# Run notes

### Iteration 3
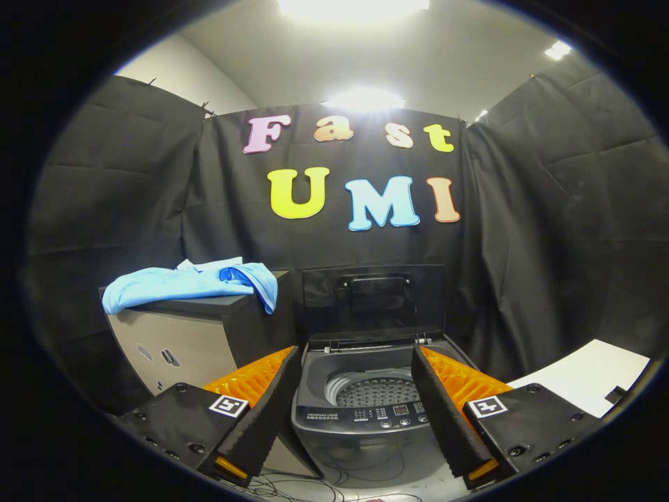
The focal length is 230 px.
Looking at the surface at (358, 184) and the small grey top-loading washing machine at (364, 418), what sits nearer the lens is the small grey top-loading washing machine at (364, 418).
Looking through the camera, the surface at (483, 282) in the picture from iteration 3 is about 98.0 centimetres away.

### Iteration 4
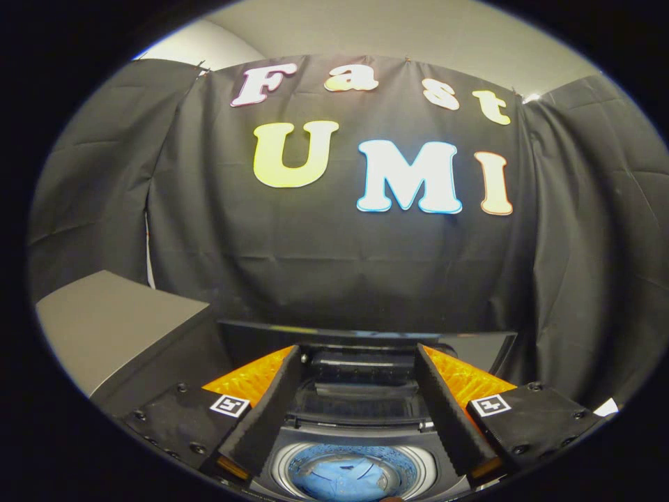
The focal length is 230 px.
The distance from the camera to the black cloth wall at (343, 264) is 75.3 centimetres.
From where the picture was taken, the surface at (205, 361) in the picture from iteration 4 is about 22.8 centimetres away.
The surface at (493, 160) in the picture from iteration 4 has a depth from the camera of 66.2 centimetres.
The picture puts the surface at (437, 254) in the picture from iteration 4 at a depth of 71.5 centimetres.
